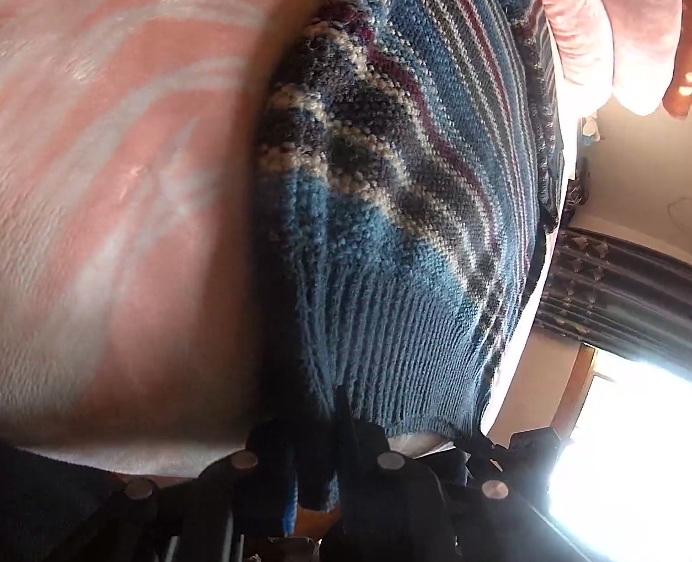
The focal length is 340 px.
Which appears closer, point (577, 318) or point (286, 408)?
point (286, 408)

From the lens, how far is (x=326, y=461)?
0.095m

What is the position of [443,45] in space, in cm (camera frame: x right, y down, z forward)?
(5.1, -11.9, 13.6)

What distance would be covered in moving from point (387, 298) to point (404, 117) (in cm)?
7.7

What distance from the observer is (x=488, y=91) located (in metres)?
0.193

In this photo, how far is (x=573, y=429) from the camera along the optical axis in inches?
78.78

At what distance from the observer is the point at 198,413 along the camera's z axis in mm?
89

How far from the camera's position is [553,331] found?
7.420ft

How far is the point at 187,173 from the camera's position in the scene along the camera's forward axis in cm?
6.8

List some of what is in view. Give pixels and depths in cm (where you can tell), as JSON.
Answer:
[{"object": "bright window", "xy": [646, 466]}, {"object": "small knitted sweater", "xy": [403, 218], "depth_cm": 14.3}]

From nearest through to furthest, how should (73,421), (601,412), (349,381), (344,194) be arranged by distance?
(73,421), (344,194), (349,381), (601,412)

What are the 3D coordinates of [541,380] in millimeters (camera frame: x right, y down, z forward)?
(1530, 720, 2235)

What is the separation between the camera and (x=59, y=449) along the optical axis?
0.056m

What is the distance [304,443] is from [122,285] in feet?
0.230

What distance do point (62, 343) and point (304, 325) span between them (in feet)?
0.221

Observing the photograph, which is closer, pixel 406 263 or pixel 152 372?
pixel 152 372

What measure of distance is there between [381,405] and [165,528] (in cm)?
12.9

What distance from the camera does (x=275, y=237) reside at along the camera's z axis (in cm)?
9.2
